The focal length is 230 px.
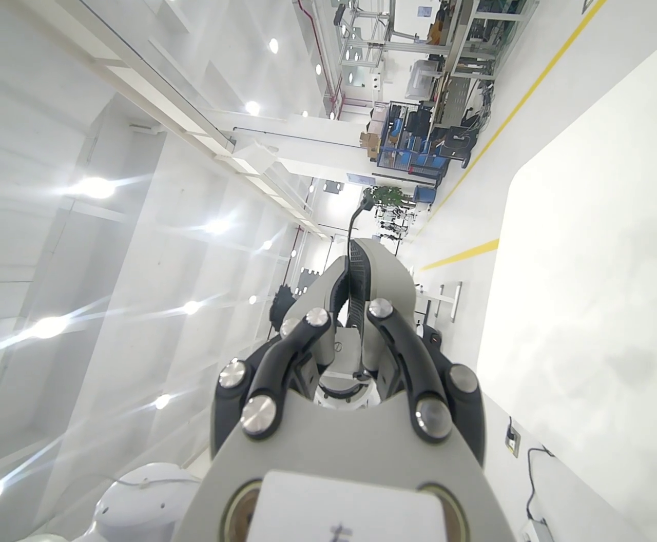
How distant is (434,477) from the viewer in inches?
1.99

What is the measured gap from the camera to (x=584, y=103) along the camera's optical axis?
143.7 centimetres

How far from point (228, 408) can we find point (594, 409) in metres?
0.442

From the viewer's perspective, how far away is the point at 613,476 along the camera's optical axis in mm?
249

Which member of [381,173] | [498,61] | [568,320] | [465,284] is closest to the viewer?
[568,320]

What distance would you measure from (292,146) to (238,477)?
626.3cm

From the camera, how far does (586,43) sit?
151.3cm

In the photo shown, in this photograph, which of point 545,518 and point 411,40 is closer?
point 545,518

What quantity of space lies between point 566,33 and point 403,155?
3.068 m

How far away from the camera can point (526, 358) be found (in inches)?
16.97

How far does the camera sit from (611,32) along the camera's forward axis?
131.5 cm

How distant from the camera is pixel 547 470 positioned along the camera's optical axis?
112.8 cm

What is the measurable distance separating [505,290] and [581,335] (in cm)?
22.2

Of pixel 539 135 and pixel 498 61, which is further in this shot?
pixel 498 61

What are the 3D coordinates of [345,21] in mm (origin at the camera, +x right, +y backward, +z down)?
(-50, -3575, -3630)

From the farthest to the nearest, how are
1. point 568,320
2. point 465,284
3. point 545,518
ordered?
point 465,284 → point 545,518 → point 568,320

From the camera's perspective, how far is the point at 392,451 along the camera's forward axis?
0.178ft

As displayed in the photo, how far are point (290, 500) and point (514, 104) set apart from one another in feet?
11.122

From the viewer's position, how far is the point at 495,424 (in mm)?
1618

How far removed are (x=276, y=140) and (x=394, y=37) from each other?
10.549 feet

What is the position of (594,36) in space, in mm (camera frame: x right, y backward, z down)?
(1586, -1452, -1401)

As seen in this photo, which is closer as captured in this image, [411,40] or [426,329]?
[426,329]

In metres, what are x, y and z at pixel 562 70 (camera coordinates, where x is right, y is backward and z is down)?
(1.624, -1.728, -1.391)
